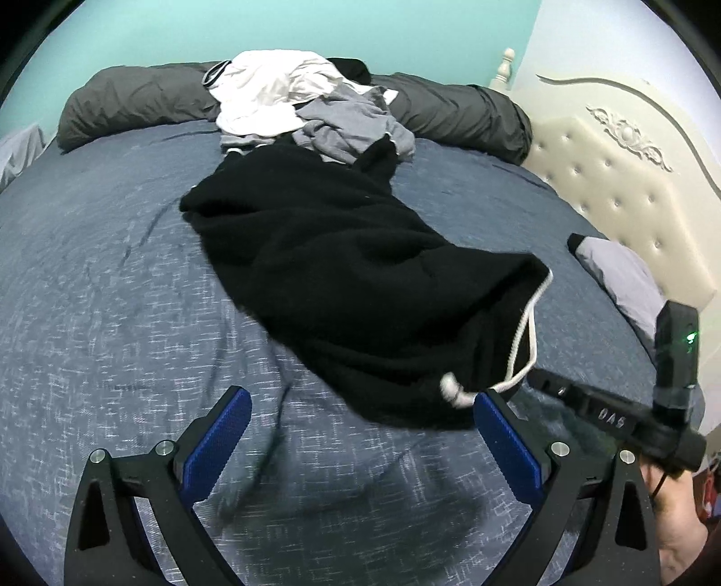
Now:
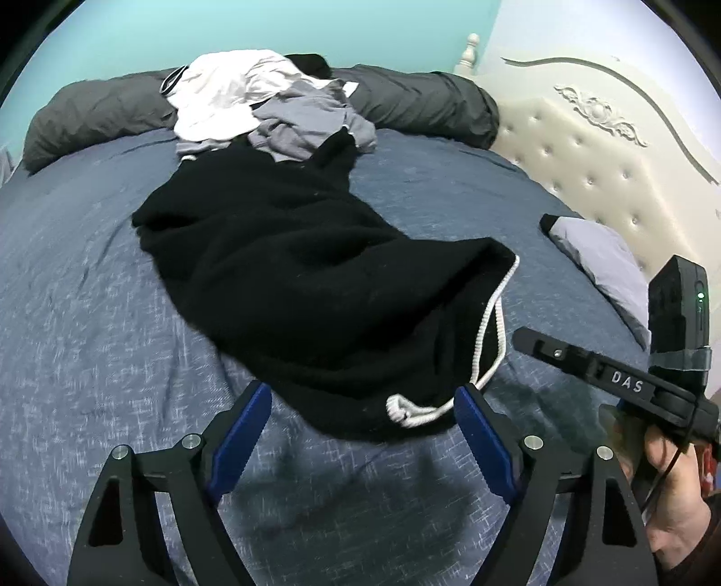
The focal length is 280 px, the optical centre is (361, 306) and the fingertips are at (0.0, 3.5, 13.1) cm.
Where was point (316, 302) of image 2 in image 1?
[380, 295]
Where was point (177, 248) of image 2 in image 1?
[233, 235]
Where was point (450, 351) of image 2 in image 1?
[489, 351]
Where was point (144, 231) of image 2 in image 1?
[194, 216]
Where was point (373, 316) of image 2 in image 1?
[429, 313]
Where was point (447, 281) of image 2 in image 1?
[490, 289]
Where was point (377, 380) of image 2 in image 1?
[427, 371]
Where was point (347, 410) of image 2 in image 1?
[396, 396]
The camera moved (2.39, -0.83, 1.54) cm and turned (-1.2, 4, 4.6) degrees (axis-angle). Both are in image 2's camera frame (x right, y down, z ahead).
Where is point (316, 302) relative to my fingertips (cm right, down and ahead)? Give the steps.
In image 1: (380, 295)
Lens distortion: small
Without the rotation = (380, 295) rotated by (1.2, -4, -4.6) degrees = (359, 288)
Parallax in x = 359 - 316 = 43 px
Pixels from centre = 359 - 361 = -2 px
Depth = (focal length · move right - pixels from centre · move ahead) / parallax = (280 · 2.39 - (-2) · 1.54) / 43 = (669.2 - (-3.08)) / 43 = 672.28 / 43 = 15.6 cm
Right of the camera = (x - centre x) · depth / focal length = (316 - 361) · 15.6 / 280 = -2.5 cm
Down from the camera = (y - centre y) · depth / focal length = (302 - 306) · 15.6 / 280 = -0.2 cm
From the fingertips = (right, down, depth) - fingertips = (-2.5, -0.2, 15.6) - (0.0, 3.5, 13.1) = (-2.5, -3.7, 2.5) cm
Between the fingers? no
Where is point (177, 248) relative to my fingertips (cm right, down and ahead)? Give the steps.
In image 1: (233, 235)
Lens distortion: too large to triangulate
Depth ≈ 18.4 cm
Right of the camera ≈ -14.6 cm
Down from the camera ≈ -4.6 cm
From the fingertips = (right, down, depth) - fingertips = (-14.6, -4.6, 18.4) - (0.0, 3.5, 13.1) = (-14.6, -8.1, 5.3) cm
Between the fingers? no
